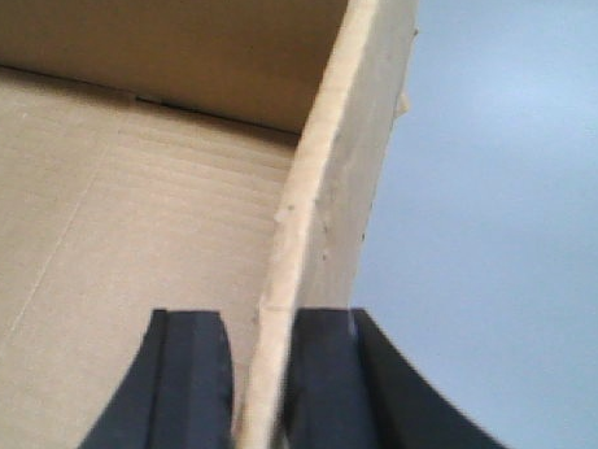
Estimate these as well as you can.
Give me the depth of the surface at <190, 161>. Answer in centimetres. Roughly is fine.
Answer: 35cm.
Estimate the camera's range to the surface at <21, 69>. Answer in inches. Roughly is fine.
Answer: 15in.
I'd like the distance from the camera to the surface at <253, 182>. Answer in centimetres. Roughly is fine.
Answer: 34cm.
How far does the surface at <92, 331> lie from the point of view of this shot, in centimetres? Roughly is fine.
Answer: 30cm.
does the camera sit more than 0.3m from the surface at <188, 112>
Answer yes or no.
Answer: Yes.
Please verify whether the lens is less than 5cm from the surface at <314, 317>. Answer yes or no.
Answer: No.
